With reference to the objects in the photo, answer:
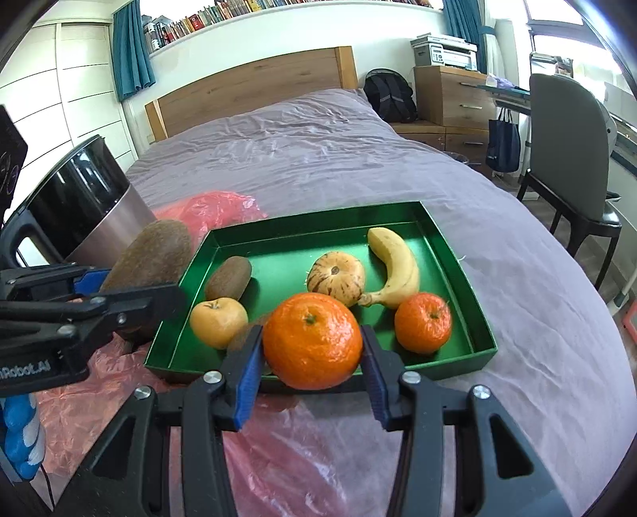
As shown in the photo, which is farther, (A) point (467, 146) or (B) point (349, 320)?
(A) point (467, 146)

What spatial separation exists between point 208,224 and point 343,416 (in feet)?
1.035

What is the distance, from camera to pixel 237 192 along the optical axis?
1.602ft

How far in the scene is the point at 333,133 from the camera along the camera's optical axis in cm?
82.9

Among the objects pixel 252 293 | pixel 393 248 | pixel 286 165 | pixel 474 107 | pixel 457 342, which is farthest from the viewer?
pixel 474 107

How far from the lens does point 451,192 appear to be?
0.351 metres

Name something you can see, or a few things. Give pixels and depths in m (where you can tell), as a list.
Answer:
- striped round fruit (337, 276): 0.206 m
- yellow apple (218, 323): 0.194 m
- chair (565, 131)
- purple bed (319, 143): 0.678 m
- wooden dresser (450, 96): 1.048 m
- banana (396, 267): 0.216 m

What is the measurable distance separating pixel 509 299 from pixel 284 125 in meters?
1.148

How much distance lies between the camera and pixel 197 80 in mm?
1207

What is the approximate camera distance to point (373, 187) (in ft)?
1.295

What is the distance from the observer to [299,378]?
92 mm

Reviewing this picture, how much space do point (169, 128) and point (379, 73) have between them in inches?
61.51

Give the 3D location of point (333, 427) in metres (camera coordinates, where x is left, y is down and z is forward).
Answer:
(-0.015, 0.107, 0.138)

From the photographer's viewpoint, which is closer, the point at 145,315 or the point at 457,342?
the point at 145,315

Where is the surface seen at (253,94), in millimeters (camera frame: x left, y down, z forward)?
(390, -1168, 1328)

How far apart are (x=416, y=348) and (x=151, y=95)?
7.181ft

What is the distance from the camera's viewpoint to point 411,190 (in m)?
0.368

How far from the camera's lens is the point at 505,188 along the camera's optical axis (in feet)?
4.348
